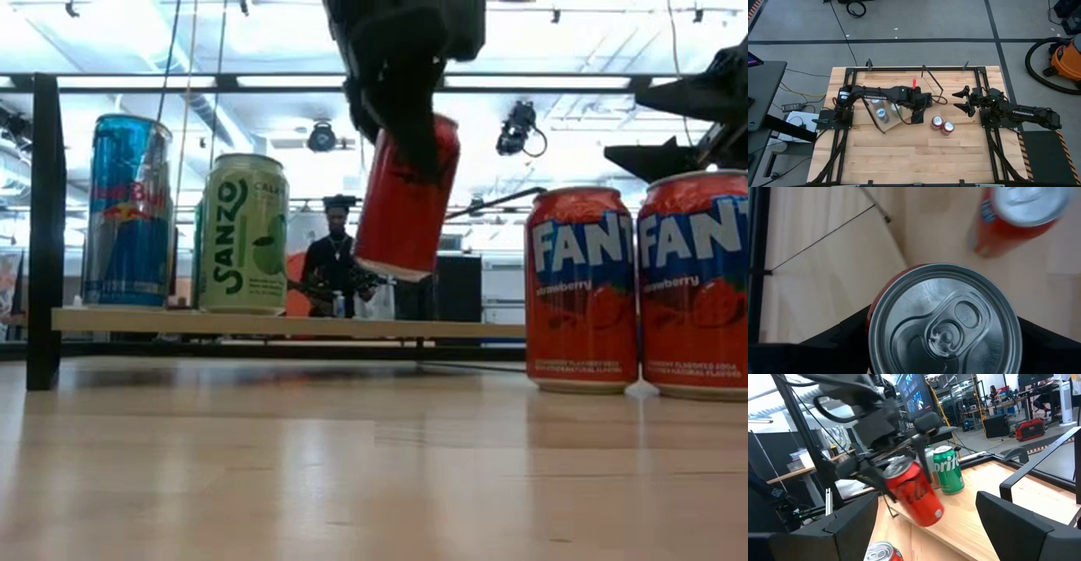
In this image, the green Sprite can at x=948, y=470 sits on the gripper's right.
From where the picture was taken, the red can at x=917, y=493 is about 0.271 meters away.
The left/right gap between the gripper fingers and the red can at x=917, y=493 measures 0.004 meters to the left.
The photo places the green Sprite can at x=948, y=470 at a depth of 0.444 meters.
